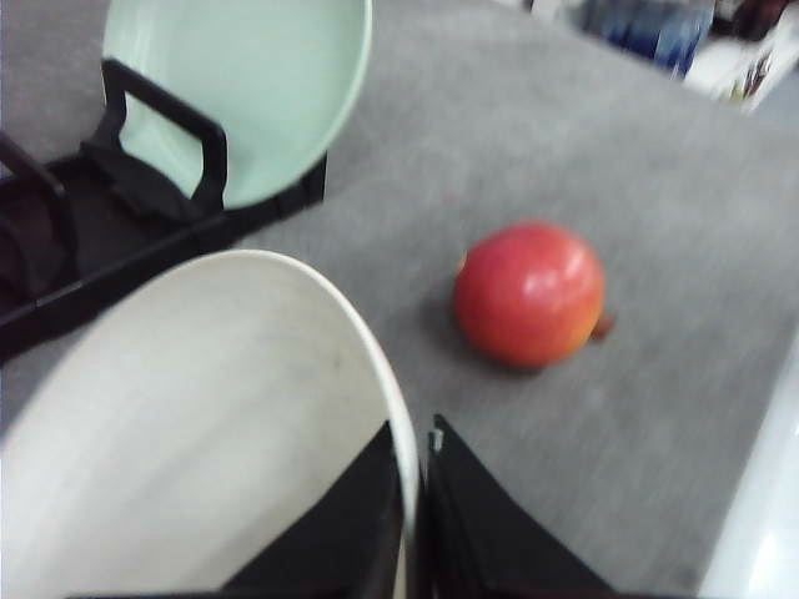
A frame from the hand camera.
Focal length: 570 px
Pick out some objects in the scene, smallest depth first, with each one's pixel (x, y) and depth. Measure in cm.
white plastic object: [755, 554], 26.8 cm
red pomegranate: [529, 293], 28.1 cm
black dish rack: [81, 231], 33.3 cm
light green plate: [281, 79], 35.2 cm

